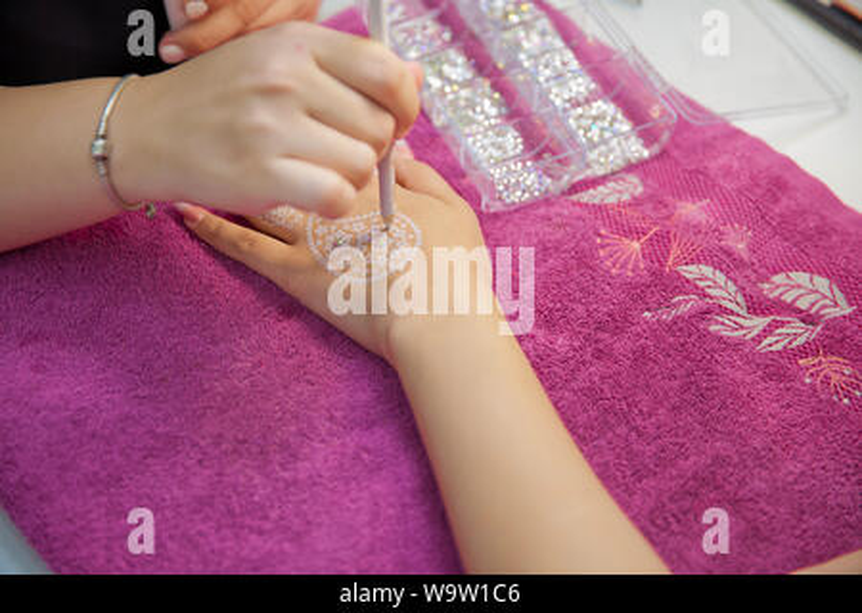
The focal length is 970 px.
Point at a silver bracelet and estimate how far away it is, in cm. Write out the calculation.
Location: (106, 152)
Edge pixels: (113, 87), (121, 207)
Size in pixels = sqrt((121 - 113)^2 + (207 - 87)^2) = 120 px
True size ≈ 5.6 cm
Depth = focal length * true size / size in pixels = 970 * 5.6 / 120 = 45.3 cm
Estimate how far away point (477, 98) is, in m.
0.63
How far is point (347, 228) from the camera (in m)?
0.51
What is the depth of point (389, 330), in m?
0.47
